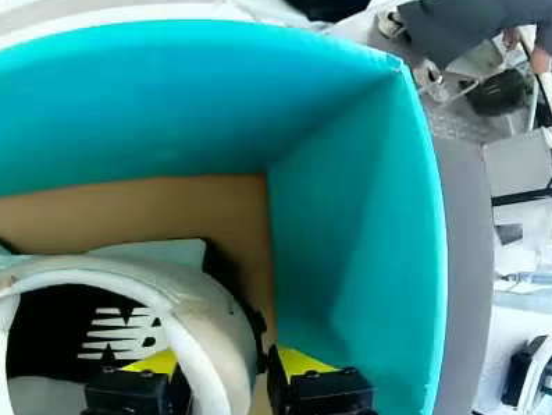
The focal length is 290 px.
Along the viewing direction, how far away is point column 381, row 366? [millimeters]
91
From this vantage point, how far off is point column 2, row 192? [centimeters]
12.7
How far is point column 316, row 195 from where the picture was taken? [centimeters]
13.6
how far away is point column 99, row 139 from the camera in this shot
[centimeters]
10.1
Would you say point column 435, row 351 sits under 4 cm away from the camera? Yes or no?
no
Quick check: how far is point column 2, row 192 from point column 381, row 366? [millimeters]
230
